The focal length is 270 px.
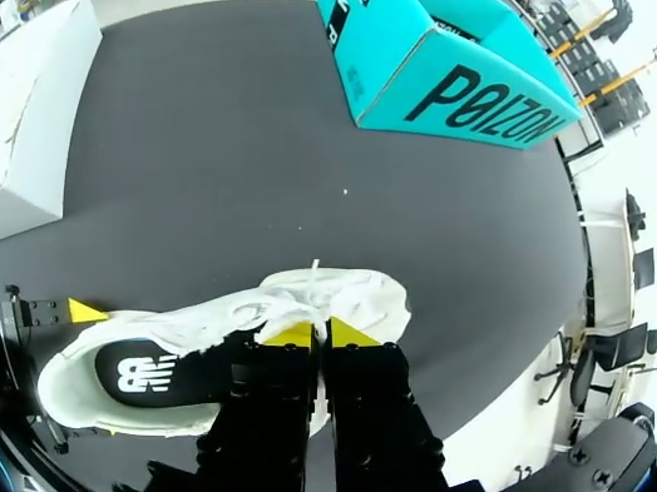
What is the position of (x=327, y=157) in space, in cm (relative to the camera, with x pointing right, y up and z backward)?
(-0.1, 9.2, -26.6)

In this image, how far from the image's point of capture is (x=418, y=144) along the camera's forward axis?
0.307m

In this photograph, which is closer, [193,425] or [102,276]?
[193,425]

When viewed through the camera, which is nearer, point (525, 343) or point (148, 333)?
point (148, 333)

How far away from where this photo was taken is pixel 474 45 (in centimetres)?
15.0

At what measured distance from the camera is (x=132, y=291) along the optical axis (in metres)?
0.191

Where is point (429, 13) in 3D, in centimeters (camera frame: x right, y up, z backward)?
(20.1, 44.2, -33.5)

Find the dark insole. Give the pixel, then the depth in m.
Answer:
[152,372], 0.155 m

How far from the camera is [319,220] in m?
0.253

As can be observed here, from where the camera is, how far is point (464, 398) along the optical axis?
0.283m

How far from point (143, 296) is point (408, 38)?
317 millimetres

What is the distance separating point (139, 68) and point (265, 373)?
0.357 meters

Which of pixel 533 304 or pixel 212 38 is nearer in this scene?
pixel 212 38

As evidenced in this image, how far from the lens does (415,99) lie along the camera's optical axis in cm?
23.1

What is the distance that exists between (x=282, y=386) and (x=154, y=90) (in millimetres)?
315

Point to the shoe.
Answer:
(334, 297)

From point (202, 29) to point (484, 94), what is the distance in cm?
36.9

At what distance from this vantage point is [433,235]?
29.3cm

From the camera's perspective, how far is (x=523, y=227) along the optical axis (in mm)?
362
